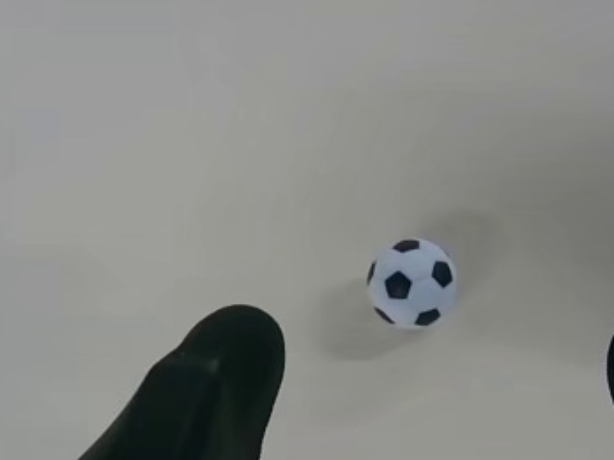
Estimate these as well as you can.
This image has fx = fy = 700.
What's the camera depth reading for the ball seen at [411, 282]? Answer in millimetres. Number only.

181

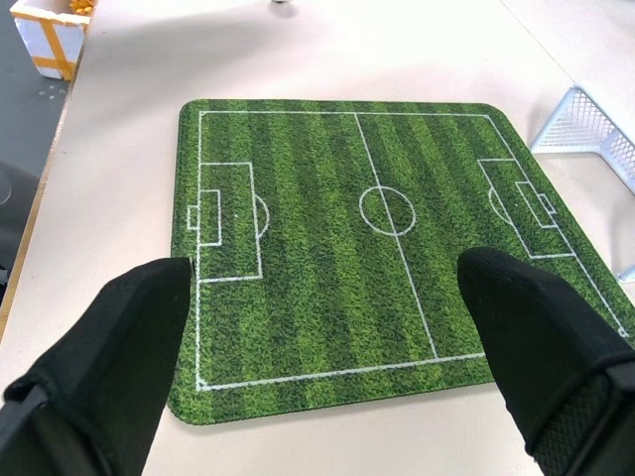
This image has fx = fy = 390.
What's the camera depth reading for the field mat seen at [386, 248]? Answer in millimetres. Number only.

212

